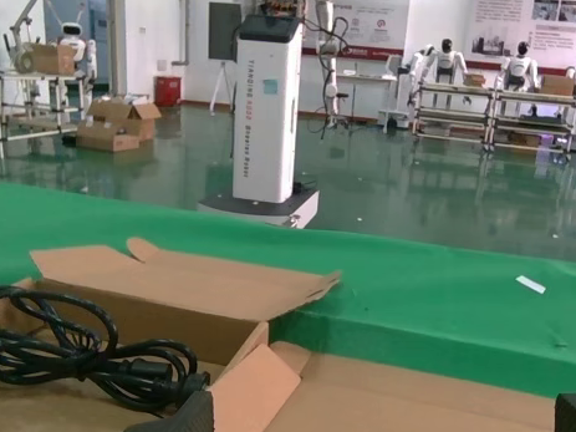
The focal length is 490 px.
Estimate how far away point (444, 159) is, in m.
5.272
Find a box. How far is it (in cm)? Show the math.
Location: (552, 84)
Endpoints: (541, 83), (573, 87)
Size in pixels = √((573 − 541)² + (87 − 83)²) = 32 px
Physical size ≈ 36.5 cm
Distance = focal length × physical size ÷ size in pixels = 490 × 36.5 ÷ 32 = 558.9 cm
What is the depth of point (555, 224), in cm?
354.7
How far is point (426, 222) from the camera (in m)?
3.402
